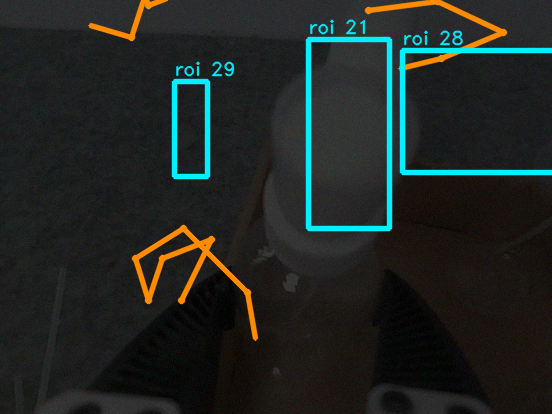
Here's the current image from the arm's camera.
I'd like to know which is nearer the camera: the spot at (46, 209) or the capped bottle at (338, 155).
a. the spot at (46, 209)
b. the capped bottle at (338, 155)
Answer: b. the capped bottle at (338, 155)
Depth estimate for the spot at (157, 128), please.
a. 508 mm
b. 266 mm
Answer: b. 266 mm
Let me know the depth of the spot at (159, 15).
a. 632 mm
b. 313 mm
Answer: b. 313 mm
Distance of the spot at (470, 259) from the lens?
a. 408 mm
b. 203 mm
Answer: b. 203 mm
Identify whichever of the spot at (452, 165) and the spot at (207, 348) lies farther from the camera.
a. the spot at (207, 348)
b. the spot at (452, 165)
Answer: b. the spot at (452, 165)
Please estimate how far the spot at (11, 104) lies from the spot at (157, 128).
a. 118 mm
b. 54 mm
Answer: a. 118 mm
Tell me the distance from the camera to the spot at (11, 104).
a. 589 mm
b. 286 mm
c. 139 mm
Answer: b. 286 mm
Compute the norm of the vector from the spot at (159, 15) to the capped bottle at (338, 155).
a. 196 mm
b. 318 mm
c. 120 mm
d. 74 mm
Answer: b. 318 mm
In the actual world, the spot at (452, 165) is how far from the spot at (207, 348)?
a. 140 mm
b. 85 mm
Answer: a. 140 mm
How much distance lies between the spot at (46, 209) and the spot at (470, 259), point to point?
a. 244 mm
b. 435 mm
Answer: a. 244 mm
